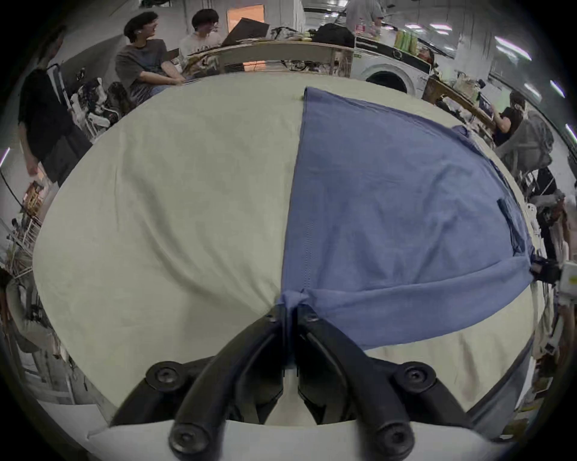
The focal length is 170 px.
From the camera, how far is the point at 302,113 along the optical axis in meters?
0.24

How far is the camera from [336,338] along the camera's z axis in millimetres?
69

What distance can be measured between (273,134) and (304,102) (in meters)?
0.14

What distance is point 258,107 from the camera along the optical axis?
254 mm

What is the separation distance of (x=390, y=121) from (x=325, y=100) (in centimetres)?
14.0

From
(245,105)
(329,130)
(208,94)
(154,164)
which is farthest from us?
(208,94)

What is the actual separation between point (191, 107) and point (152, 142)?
5.74 inches

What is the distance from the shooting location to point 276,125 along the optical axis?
218 mm

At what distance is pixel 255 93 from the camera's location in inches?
12.05

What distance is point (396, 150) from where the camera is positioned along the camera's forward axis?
21.2cm

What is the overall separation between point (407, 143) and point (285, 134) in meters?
0.21

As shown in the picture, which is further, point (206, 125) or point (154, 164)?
point (206, 125)

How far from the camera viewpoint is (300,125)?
0.22 metres

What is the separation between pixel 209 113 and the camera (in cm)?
24.8

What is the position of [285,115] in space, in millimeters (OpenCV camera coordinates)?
(-6, -190, 238)

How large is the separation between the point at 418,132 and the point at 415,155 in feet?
0.40

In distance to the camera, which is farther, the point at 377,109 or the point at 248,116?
the point at 377,109

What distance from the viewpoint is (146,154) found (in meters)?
0.19

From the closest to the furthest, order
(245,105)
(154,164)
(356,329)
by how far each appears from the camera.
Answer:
(356,329)
(154,164)
(245,105)

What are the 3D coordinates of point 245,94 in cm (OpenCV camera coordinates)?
(-10.0, -31.7, 30.5)

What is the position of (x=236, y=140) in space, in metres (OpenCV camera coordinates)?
(-0.068, -0.119, 0.198)

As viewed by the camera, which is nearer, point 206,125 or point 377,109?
point 206,125

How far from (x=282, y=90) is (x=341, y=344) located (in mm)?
464
